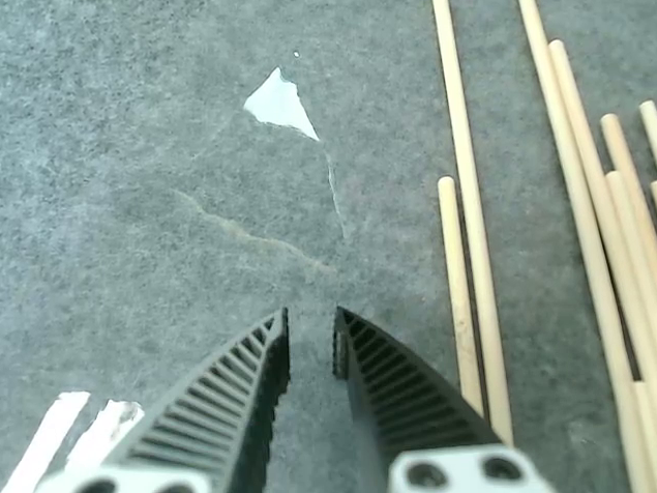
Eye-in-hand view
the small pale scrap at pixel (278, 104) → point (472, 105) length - 7.3 cm
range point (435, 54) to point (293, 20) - 5.8 cm
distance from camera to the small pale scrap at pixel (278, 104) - 17.9 cm
